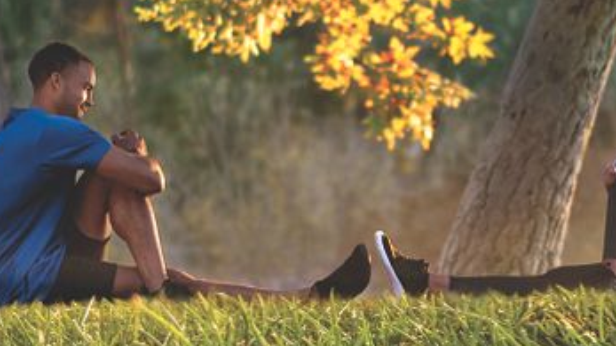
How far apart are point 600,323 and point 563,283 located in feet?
18.2

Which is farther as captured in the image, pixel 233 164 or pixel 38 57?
pixel 233 164

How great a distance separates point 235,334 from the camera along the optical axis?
411 inches

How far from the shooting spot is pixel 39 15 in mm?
51979

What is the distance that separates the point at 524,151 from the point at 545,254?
76cm

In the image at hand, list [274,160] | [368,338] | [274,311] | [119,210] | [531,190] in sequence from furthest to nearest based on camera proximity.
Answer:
[274,160], [531,190], [119,210], [274,311], [368,338]

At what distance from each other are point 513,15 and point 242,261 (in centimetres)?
1226

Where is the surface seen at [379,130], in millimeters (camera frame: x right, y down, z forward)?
(591, -355, 26336)

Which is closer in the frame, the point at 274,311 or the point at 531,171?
the point at 274,311

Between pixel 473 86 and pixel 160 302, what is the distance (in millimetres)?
47307

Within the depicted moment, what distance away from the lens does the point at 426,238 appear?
69.8 m

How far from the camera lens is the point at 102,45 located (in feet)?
206

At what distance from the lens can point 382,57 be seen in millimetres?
26634

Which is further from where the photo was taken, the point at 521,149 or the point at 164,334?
the point at 521,149

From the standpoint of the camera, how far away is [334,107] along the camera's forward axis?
65803mm

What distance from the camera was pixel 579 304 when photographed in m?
11.5

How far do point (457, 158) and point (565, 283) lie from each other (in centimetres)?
5058

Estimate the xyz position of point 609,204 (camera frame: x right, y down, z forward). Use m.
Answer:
(1.48, 0.16, 15.53)

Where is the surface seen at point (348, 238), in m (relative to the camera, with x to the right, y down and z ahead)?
(0.88, 1.41, 67.92)

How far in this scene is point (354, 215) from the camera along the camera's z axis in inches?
2676

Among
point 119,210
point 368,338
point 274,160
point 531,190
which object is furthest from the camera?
point 274,160

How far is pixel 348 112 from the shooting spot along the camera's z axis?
2600 inches

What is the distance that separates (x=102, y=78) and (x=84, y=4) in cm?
298
